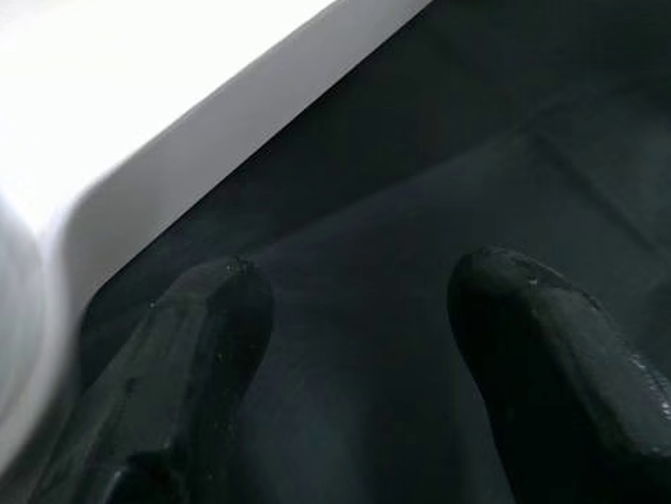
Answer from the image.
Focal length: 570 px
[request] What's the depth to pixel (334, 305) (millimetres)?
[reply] approx. 135mm
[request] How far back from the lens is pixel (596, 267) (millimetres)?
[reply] approx. 174mm
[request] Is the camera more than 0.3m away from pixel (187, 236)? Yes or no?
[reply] no
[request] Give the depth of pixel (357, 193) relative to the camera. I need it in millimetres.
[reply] approx. 158mm
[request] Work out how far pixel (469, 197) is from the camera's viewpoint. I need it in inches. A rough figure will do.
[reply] approx. 7in
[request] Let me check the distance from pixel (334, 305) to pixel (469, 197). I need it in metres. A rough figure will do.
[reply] approx. 0.06m
